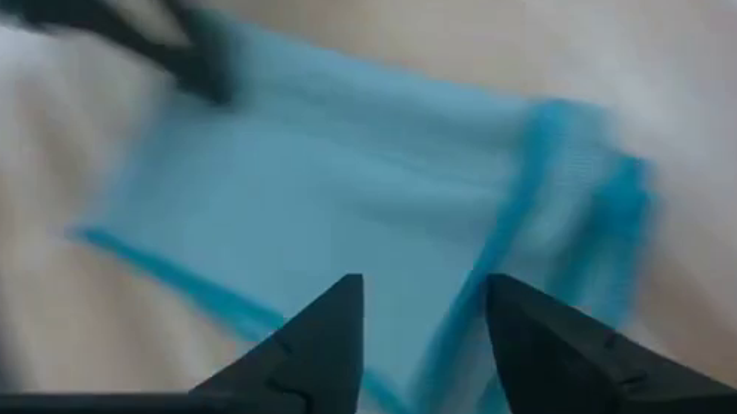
In the image from the wrist camera, what shift lines the gripper up on the blue towel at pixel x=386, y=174?
Answer: 9mm to the left, 3mm up
Would the gripper still be short of the blue towel after advancing 200mm in the direction it points?
Answer: nope
